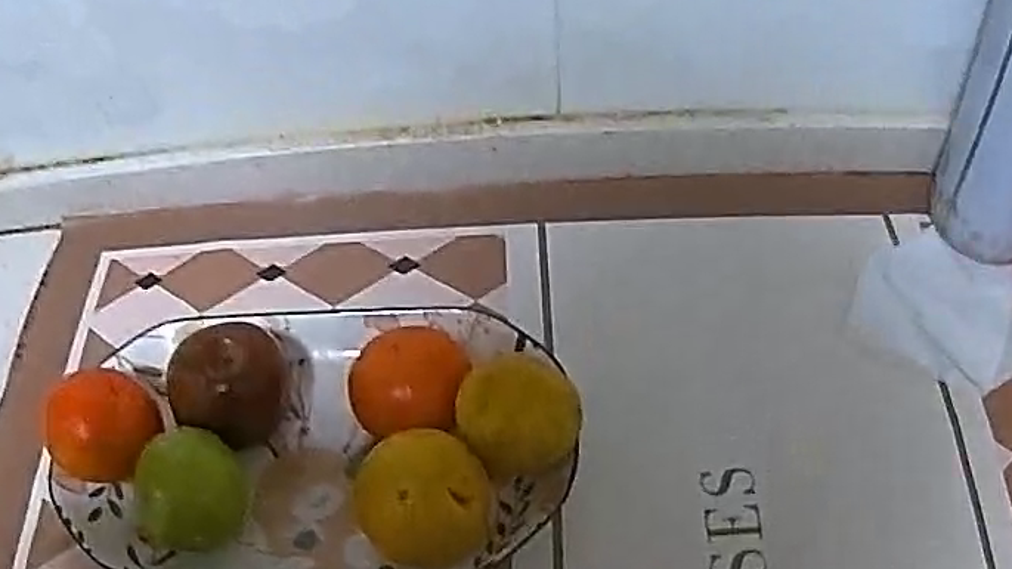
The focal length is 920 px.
The vertical direction in the picture that takes the plate at pixel (303, 540) to the brown round fruit at pixel (229, 365) is up.
In the image, the white napkin at pixel (928, 306) is, relative to the plate at pixel (303, 540), on the right.
Sliding the plate at pixel (303, 540) over to the white napkin at pixel (928, 306) would move it in the image in this vertical direction: up.
